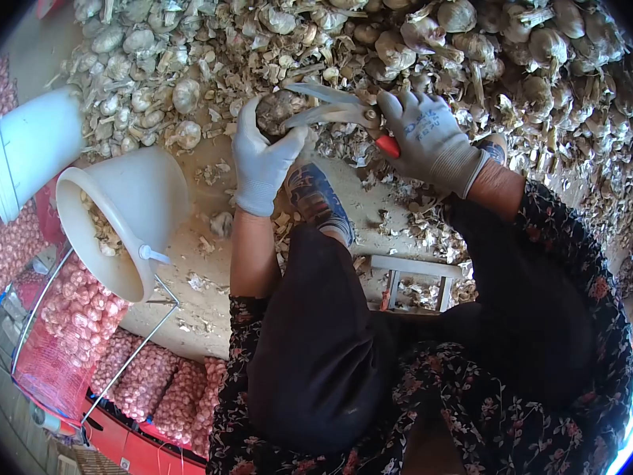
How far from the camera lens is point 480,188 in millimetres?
212

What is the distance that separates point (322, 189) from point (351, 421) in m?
0.390

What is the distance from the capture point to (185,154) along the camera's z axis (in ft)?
1.572

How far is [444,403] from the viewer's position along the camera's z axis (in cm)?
14.0

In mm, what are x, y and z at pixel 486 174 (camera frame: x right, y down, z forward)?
(179, -68, 206)

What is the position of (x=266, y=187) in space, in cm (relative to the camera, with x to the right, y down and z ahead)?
(-5.8, -5.8, 27.5)

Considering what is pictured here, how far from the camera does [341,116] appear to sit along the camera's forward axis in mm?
246

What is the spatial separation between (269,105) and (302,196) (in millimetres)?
240

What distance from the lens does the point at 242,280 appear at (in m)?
0.308

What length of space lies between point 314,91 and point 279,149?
0.080m

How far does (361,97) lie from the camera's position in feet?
1.156

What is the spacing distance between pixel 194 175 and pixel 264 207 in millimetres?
336

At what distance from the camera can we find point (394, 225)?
20.80 inches

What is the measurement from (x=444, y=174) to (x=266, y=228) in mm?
222

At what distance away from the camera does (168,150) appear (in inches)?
18.91

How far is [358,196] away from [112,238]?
53.1 centimetres

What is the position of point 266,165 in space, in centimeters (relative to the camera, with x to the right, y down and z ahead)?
(-5.5, -8.0, 25.9)

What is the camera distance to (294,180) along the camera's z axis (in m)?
0.464
